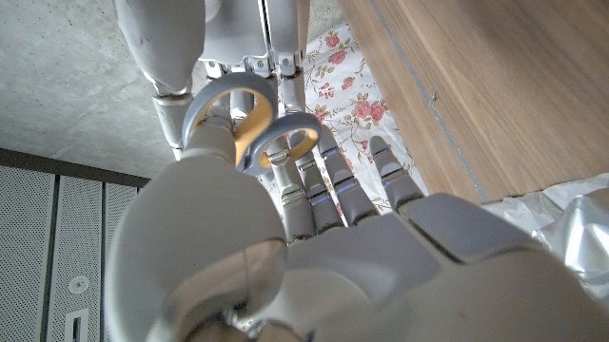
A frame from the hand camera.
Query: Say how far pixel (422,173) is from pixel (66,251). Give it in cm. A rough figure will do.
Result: 155 centimetres
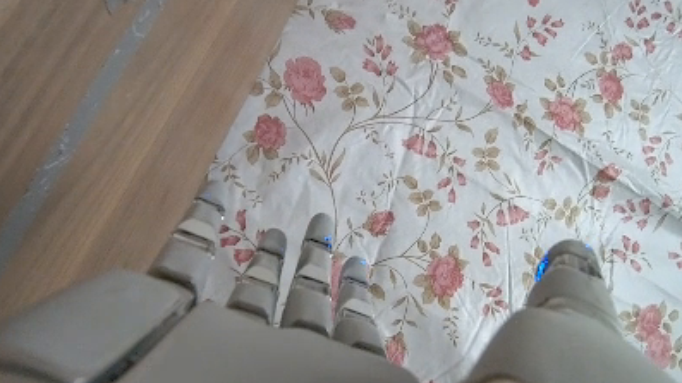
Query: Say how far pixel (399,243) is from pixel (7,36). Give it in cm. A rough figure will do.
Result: 46 centimetres
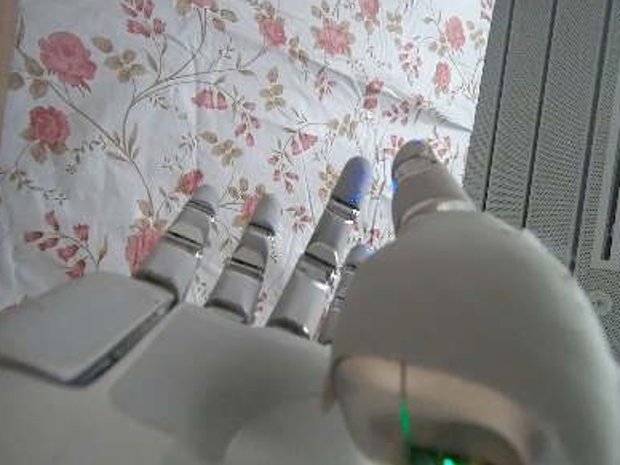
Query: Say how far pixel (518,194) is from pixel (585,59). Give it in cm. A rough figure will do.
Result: 47 centimetres
